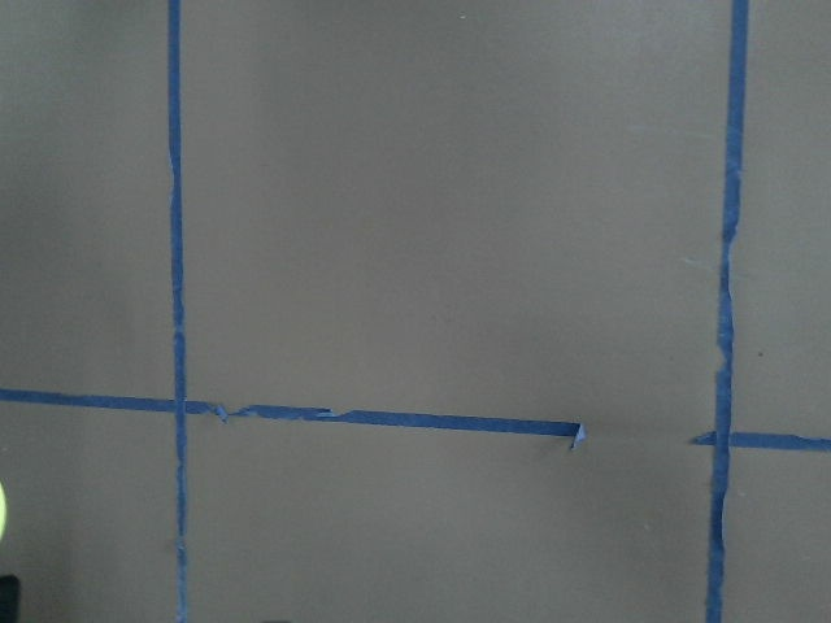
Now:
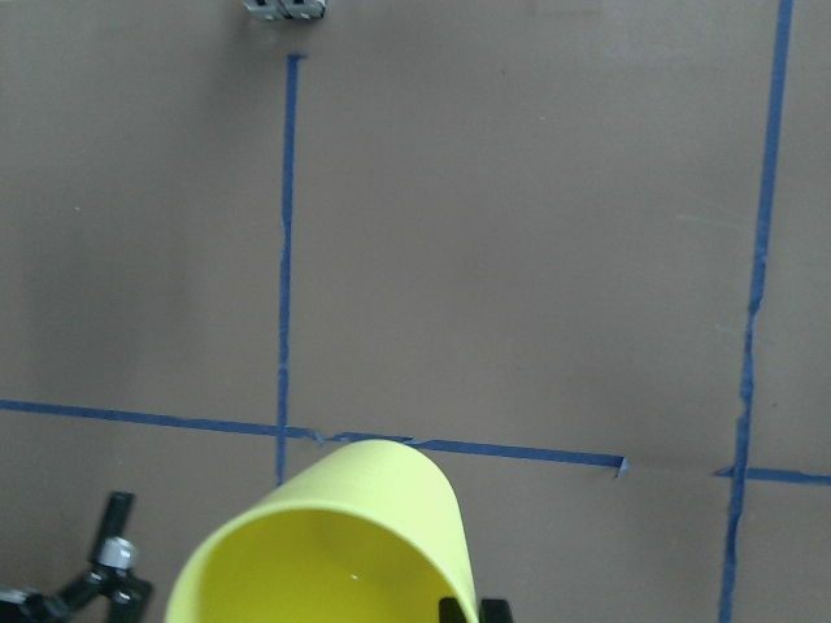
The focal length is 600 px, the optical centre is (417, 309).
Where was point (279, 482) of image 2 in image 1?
[181, 466]
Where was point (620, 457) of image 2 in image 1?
[575, 424]
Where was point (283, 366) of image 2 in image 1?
[179, 330]
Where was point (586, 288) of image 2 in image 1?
[527, 221]
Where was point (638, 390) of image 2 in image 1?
[593, 341]
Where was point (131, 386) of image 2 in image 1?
[13, 360]
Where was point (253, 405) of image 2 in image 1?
[148, 378]
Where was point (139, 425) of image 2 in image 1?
[22, 405]
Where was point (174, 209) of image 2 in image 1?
[57, 153]
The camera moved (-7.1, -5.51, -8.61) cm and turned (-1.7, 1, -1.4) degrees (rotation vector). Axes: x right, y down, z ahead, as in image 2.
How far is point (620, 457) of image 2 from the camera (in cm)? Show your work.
Match in image 1: (575, 424)
Lens distortion: small
With the camera's turn undone = (575, 424) rotated by (1.7, -1, 1.4) degrees = (560, 409)
Parallax in x = 560 - 620 = -60 px
Pixels from centre = 560 - 417 = 143 px
Depth = (focal length × move right - pixels from centre × move ahead) / parallax = (600 × (-7.1) - 143 × (-8.61)) / (-60) = (-4260 - (-1231.23)) / (-60) = -3028.77 / (-60) = 50.5 cm
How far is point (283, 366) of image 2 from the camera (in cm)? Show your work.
Match in image 1: (179, 330)
Lens distortion: small
With the camera's turn undone = (179, 330) rotated by (1.7, -1, 1.4) degrees = (167, 306)
Parallax in x = 167 - 283 = -116 px
Pixels from centre = 167 - 417 = -250 px
Depth = (focal length × move right - pixels from centre × move ahead) / parallax = (600 × (-7.1) - (-250) × (-8.61)) / (-116) = (-4260 - 2152.5) / (-116) = -6412.5 / (-116) = 55.3 cm
